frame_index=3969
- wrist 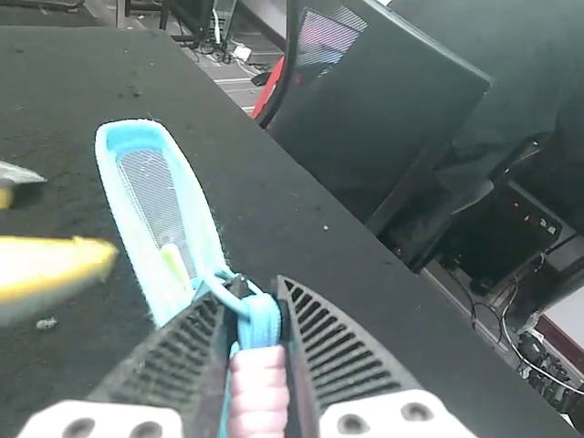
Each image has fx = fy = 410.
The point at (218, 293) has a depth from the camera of 0.12 m.
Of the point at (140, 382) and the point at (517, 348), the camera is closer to the point at (140, 382).
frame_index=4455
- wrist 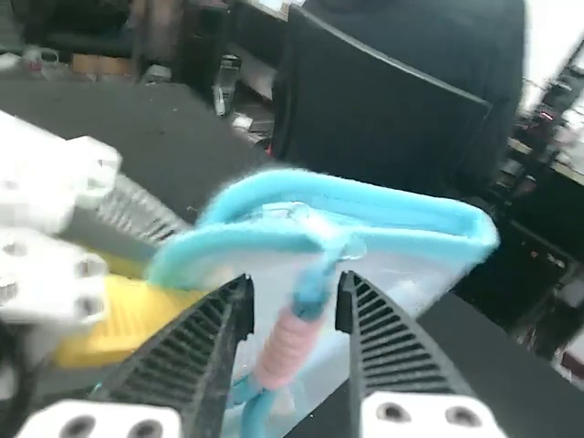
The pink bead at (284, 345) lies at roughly 0.15 m from the camera.
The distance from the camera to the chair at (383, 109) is 0.75 m.
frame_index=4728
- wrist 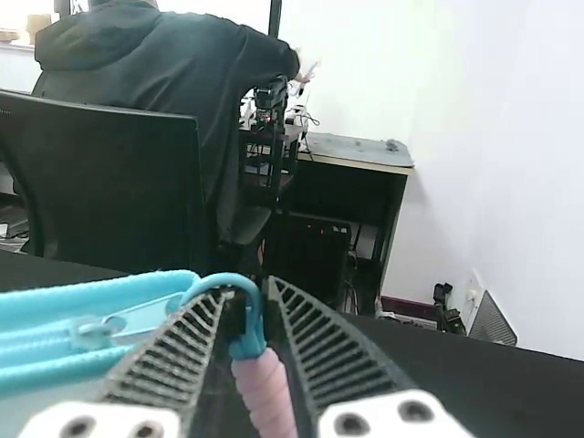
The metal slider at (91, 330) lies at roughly 0.12 m from the camera.
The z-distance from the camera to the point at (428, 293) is 1.69 m.
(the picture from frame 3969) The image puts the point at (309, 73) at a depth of 0.81 m.
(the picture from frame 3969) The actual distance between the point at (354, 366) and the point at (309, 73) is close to 0.78 m.
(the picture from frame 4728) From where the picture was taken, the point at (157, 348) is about 0.09 m away.
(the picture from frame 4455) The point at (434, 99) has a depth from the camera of 0.69 m.
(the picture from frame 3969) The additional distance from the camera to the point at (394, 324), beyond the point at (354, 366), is 0.33 m.
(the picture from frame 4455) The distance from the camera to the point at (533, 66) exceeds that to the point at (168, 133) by 1.10 m.
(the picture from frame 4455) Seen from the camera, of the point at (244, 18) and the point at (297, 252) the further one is the point at (244, 18).
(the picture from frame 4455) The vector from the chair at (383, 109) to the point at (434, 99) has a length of 0.09 m.
